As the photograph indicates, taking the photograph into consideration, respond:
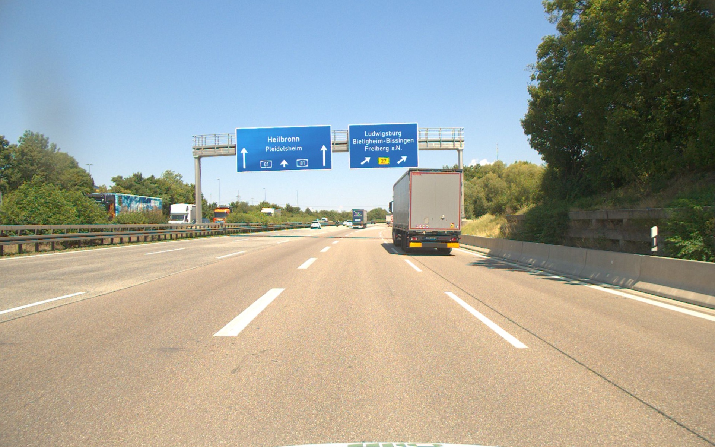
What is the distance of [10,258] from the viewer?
75.4 ft

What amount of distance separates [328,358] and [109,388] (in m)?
2.31

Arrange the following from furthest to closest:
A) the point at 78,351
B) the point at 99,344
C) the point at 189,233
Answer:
the point at 189,233 → the point at 99,344 → the point at 78,351

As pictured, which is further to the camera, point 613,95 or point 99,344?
point 613,95

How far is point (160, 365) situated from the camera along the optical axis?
21.4 feet

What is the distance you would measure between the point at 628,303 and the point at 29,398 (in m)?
10.8

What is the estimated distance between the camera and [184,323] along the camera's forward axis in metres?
9.00

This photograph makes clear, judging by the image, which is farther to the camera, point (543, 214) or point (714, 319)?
point (543, 214)

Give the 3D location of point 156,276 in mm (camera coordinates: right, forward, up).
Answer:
(-5593, 16255, -1469)

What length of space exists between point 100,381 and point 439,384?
3.23 m

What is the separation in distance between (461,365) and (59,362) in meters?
4.34

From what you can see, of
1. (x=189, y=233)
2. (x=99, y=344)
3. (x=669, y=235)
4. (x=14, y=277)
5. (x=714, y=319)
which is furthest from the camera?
(x=189, y=233)

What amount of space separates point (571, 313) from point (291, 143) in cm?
4789

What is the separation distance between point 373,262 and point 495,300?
1125 cm

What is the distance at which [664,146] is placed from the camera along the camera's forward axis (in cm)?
1899

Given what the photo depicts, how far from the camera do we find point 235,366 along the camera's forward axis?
6364mm

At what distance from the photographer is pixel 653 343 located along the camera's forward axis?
788 centimetres

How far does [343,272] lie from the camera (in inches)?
733

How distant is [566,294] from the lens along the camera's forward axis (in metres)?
13.4

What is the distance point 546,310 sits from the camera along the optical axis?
10.9 meters

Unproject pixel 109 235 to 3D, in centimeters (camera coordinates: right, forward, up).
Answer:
(-1394, 3302, -85)

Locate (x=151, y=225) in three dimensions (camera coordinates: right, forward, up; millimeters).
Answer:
(-14182, 40221, -366)

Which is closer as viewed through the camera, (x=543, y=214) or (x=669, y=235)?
(x=669, y=235)
